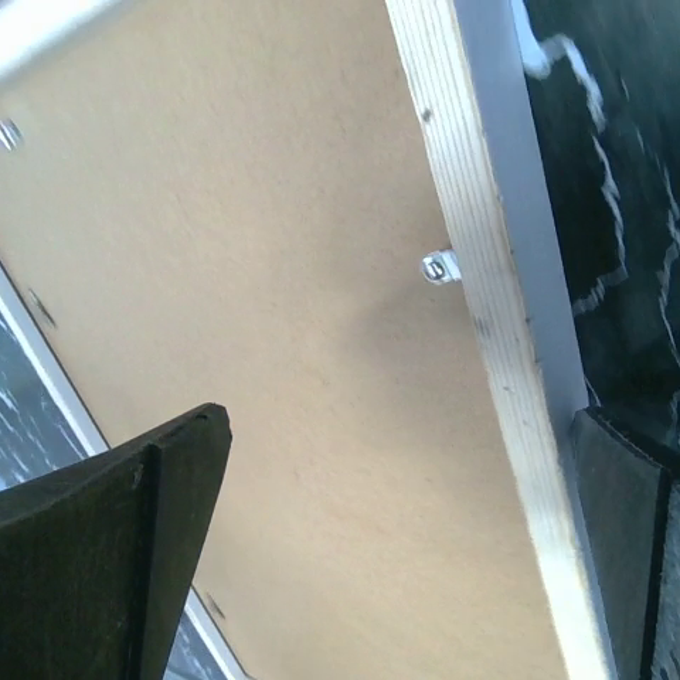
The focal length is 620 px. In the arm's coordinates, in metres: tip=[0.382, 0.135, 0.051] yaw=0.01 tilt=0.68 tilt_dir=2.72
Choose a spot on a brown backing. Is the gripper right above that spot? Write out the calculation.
Brown backing: pixel (208, 208)
Where the gripper would land: (470, 354)
Gap right in the image ≈ -0.106 m
Gap up in the image ≈ 0.018 m
Image right, in the arm's axes = (cos(yaw), sin(yaw)) = (cos(0.01), sin(0.01)) = (1.000, 0.010)
Image up, in the arm's axes = (-sin(yaw), cos(yaw)) = (-0.010, 1.000)
Move = gap right × image right + gap up × image up = -0.106 × (1.000, 0.010) + 0.018 × (-0.010, 1.000) = (-0.106, 0.017) m
Target = tip + move = (0.382, 0.135) + (-0.106, 0.017) = (0.276, 0.152) m
Distance to move = √((-0.106)² + 0.017²) = 0.107 m
Lined up (within 0.02 m)? 0.107 ≥ 0.02, so no
